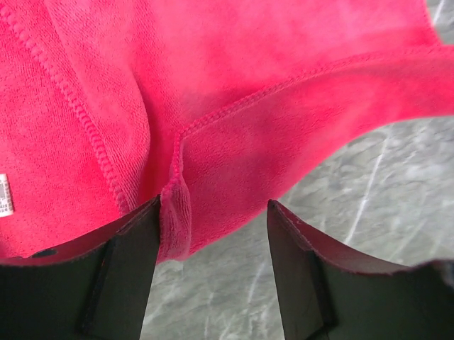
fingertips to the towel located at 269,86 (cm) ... 8
